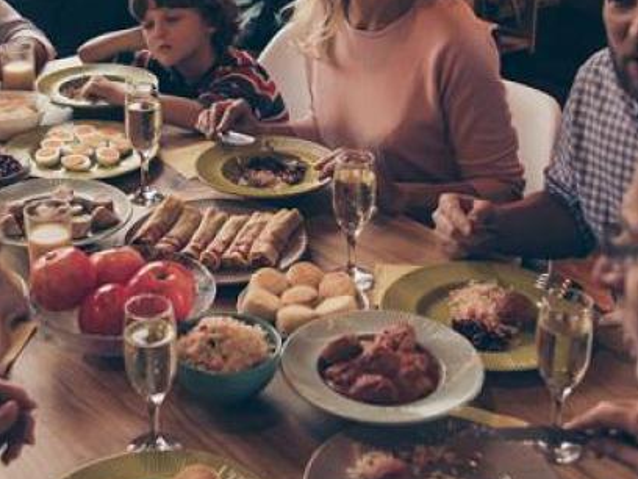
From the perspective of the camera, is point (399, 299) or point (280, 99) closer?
point (399, 299)

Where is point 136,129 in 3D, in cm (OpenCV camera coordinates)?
(-34, -20, 227)

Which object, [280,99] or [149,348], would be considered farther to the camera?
[280,99]

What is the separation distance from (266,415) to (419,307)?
1.16 ft

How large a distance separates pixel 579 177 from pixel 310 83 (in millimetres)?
715

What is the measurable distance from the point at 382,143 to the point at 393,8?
289mm

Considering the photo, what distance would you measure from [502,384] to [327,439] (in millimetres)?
278

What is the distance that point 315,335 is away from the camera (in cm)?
178

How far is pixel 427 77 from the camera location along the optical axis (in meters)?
2.53

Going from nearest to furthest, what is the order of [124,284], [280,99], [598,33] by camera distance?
[124,284] → [280,99] → [598,33]

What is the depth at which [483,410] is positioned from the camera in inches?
66.5

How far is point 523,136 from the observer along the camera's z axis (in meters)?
2.72

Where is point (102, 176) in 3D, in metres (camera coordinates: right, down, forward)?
(-0.42, -0.12, 2.37)

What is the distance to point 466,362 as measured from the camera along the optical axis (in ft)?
5.64

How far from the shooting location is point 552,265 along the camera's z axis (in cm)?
210

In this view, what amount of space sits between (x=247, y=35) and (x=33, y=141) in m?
1.76

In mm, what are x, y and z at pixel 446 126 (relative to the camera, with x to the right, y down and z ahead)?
(261, -235, 2571)

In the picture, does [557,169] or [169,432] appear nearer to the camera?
[169,432]

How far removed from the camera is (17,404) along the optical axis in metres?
1.51

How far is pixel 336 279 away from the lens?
6.32 feet

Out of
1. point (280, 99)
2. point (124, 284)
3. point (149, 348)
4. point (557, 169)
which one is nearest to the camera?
point (149, 348)

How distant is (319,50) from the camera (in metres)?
2.75

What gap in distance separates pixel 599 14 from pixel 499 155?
144 inches
